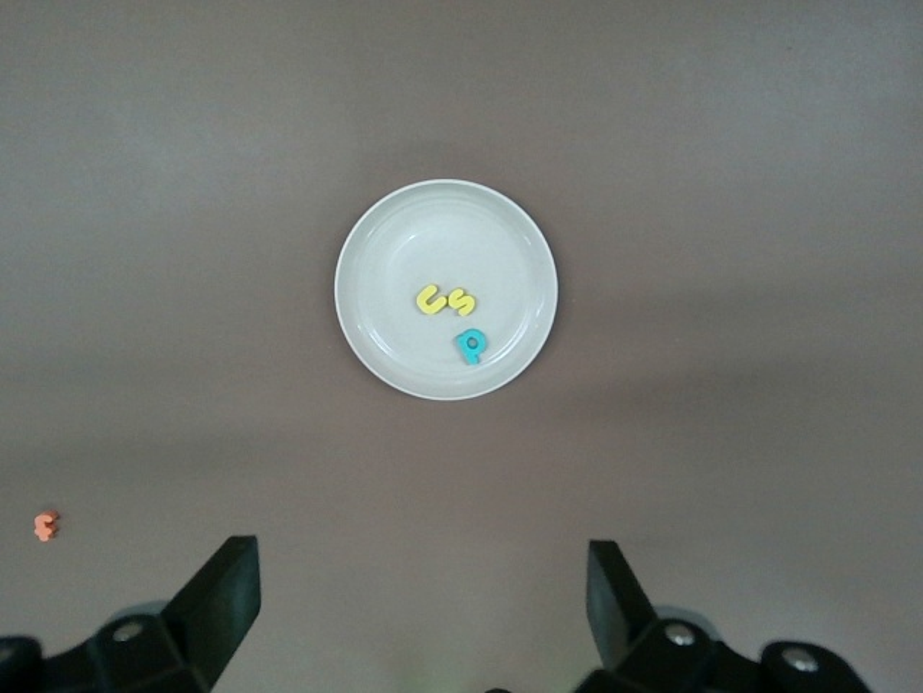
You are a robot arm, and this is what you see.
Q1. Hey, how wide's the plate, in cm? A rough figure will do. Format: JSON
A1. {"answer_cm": 20}

